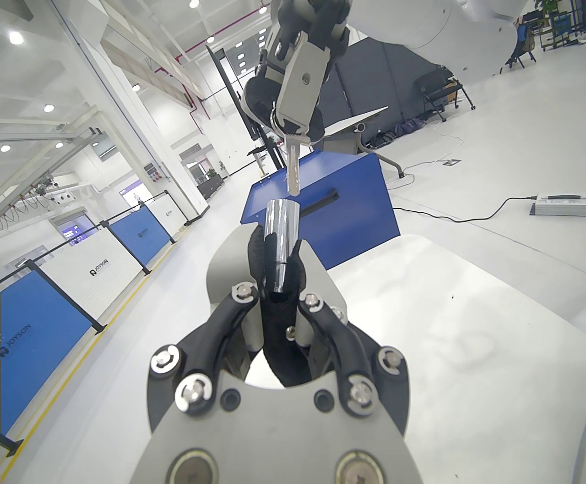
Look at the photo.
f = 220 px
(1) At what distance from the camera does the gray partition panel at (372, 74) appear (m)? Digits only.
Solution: 3.313
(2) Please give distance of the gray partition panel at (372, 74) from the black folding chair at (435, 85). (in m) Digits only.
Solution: 1.087
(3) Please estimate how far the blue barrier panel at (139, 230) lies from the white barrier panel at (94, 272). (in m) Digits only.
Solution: 1.379
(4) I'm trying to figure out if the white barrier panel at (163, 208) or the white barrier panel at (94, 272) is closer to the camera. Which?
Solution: white barrier panel at (94, 272)
